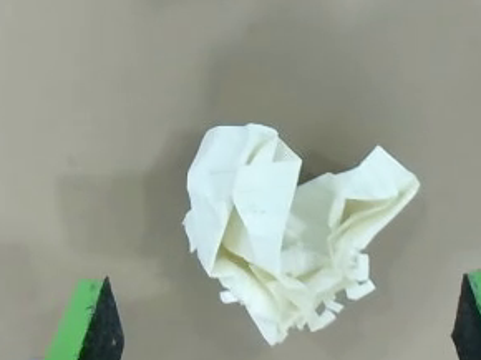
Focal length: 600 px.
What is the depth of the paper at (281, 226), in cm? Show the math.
Real span ≈ 6.0 cm
Opposite edges: (187, 185), (368, 265)
Apparent span = √((368 - 187)² + (265 - 185)²) = 198 px
Distance = focal length · real span / apparent span = 600 · 6.0 / 198 = 18.2 cm
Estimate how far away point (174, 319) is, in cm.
20.6
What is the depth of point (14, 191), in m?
0.192
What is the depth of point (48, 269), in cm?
20.0
